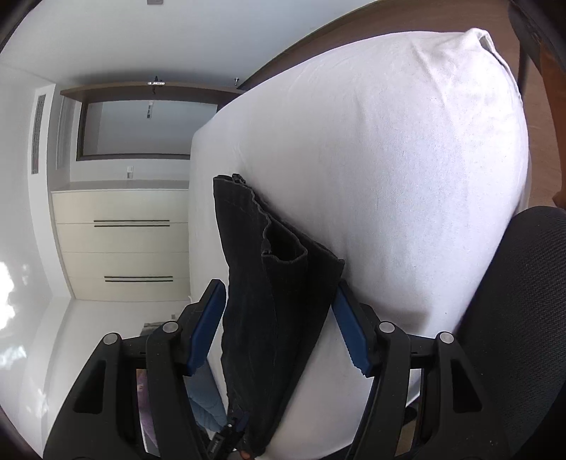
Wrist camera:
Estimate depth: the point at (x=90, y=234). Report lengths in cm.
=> 225.6
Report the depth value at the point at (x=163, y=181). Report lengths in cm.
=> 282.9
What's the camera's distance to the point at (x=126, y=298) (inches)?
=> 108.0
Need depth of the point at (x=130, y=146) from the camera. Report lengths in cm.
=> 285.0
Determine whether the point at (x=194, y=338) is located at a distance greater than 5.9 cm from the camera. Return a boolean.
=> true
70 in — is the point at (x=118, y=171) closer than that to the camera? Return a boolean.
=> false
